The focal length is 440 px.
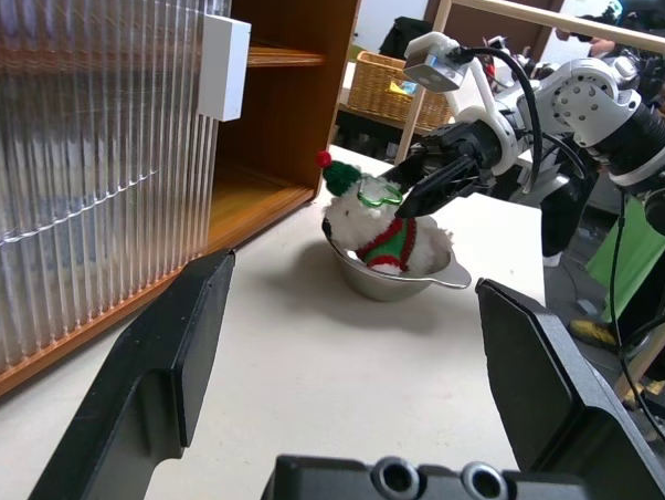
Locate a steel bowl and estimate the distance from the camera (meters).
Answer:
(399, 282), 0.355 meters

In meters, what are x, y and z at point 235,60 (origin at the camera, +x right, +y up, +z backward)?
(-0.057, 0.112, -0.253)

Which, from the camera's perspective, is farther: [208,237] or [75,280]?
[208,237]

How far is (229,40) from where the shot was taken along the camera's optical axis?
24.3 cm

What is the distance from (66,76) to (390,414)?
0.826 feet

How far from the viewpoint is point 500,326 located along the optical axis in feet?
0.318

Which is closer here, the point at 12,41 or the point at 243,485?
the point at 12,41

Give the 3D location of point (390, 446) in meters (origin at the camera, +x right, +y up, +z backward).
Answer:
(0.034, -0.116, -0.255)

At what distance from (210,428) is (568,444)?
0.687 feet

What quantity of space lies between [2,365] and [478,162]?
0.342 metres

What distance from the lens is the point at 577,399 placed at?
69 mm

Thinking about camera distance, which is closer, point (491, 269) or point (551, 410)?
point (551, 410)

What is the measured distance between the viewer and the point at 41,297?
21.6cm

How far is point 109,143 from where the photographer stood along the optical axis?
0.219 m

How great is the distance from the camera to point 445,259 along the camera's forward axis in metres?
0.392

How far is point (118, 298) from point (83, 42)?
14.6 centimetres

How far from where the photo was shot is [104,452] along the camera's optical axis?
0.059 metres

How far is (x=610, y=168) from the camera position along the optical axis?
0.391 metres
